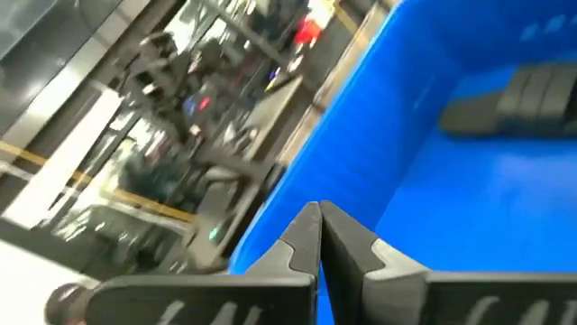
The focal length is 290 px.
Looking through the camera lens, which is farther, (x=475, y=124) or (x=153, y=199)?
(x=153, y=199)

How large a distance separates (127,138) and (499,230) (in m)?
3.447

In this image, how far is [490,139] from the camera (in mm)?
451

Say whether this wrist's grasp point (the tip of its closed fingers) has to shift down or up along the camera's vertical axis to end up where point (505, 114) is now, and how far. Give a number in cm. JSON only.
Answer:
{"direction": "up", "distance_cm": 8.8}

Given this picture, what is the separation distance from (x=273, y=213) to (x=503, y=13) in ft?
1.613

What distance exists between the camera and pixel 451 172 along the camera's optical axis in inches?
18.62

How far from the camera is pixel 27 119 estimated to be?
281.7cm

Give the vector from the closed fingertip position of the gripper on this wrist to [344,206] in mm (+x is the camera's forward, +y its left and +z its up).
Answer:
(411, -79, -59)

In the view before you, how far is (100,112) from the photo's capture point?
3030 millimetres

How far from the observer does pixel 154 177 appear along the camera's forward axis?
3.210m

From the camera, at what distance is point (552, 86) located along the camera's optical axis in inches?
15.03

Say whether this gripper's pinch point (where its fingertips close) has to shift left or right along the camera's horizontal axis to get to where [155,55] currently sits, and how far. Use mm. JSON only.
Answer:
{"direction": "left", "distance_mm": 272}

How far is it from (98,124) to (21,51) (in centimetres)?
90.8

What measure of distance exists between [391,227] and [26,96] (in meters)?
3.668

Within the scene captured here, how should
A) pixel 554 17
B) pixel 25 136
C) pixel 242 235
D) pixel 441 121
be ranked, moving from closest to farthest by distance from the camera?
pixel 554 17, pixel 441 121, pixel 242 235, pixel 25 136

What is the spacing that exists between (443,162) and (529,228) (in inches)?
7.23

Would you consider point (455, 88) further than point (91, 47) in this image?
No

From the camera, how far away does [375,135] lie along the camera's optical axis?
538mm

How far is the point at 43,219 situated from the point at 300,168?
11.538ft

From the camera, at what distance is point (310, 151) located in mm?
500

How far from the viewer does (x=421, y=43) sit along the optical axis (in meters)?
0.560

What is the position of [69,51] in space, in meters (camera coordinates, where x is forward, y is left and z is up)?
(2.900, 2.257, 1.118)

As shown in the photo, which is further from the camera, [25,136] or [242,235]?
[25,136]

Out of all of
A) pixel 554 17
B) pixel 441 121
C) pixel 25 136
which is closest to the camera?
pixel 554 17

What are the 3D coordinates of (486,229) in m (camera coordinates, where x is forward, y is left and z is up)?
(0.371, -0.245, -0.086)

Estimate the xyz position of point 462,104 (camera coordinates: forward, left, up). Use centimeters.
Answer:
(52.6, -30.5, 10.5)

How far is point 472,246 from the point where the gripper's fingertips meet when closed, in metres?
0.354
